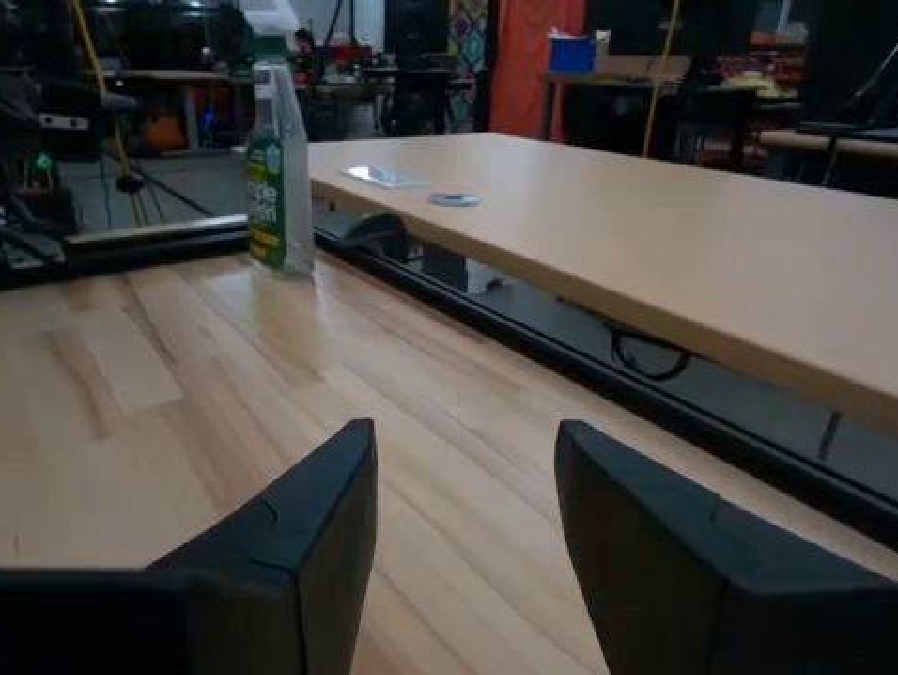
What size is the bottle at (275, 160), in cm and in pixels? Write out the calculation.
Physical size ≈ 20.9 cm
Edge pixels: (268, 59), (284, 272)
Size in pixels = √((284 - 268)² + (272 - 59)²) = 214 px
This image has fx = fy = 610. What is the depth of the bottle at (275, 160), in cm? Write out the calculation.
Distance from the camera = focal length × physical size / size in pixels = 610 × 20.9 / 214 = 59.6 cm
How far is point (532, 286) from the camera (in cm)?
63.0
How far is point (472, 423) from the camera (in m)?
0.412
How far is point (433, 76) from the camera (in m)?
3.651
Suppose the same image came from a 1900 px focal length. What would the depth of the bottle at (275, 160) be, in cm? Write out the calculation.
Distance from the camera = focal length × physical size / size in pixels = 1900 × 20.9 / 214 = 185.6 cm
